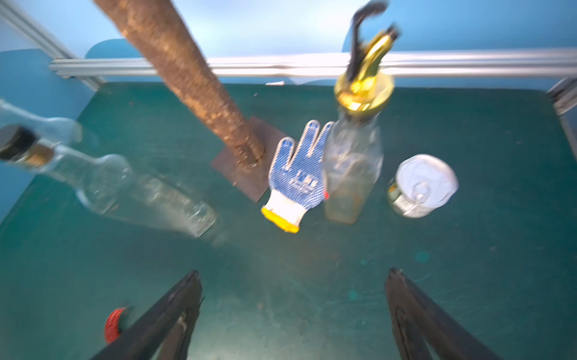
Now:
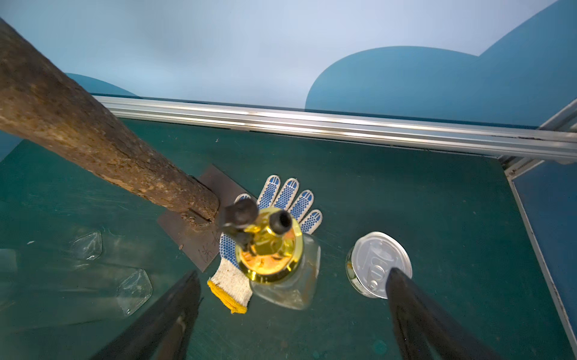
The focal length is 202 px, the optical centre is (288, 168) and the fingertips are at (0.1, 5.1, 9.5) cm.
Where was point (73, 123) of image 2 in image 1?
[175, 34]
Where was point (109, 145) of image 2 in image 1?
[195, 63]
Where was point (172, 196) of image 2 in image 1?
[233, 127]
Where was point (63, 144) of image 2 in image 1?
[167, 55]
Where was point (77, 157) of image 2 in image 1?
[172, 72]
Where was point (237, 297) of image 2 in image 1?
[289, 218]
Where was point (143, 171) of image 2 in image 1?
[215, 95]
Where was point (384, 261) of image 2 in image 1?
[429, 179]
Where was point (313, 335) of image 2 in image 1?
[359, 248]
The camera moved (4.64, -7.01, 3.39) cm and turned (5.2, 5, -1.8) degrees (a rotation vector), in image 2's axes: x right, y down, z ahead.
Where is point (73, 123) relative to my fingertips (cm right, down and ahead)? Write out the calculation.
In image 1: (175, 34)
Lens distortion: small
Without the rotation = (175, 34) rotated by (-5.2, -5, 1.8) degrees = (162, 49)
Disparity in x = 162 - 73 = 89 px
Pixels from centre = 162 - 288 = -126 px
Depth = (focal length × move right - pixels from centre × move ahead) / disparity = (202 × 4.64 - (-126) × 3.39) / 89 = (937.28 - (-427.14)) / 89 = 1364.42 / 89 = 15.3 cm
Right of the camera ≈ -16.4 cm
Down from the camera ≈ -3.1 cm
Offset = (right, down, depth) - fingertips = (-16.4, -3.1, 15.3) - (0.1, 5.1, 9.5) = (-16.5, -8.2, 5.8) cm
If I closed now, would that point be between the fingertips? no
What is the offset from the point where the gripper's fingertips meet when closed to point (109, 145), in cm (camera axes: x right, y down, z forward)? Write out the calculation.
In image 1: (195, 63)
Lens distortion: small
Without the rotation = (195, 63) rotated by (-5.2, -5, 1.8) degrees = (180, 78)
Disparity in x = 180 - 109 = 71 px
Pixels from centre = 180 - 288 = -108 px
Depth = (focal length × move right - pixels from centre × move ahead) / disparity = (202 × 4.64 - (-108) × 3.39) / 71 = (937.28 - (-366.12)) / 71 = 1303.4 / 71 = 18.4 cm
Right of the camera ≈ -16.4 cm
Down from the camera ≈ -1.9 cm
Offset = (right, down, depth) - fingertips = (-16.4, -1.9, 18.4) - (0.1, 5.1, 9.5) = (-16.5, -7.0, 8.9) cm
If I closed now, would that point be between the fingertips? no
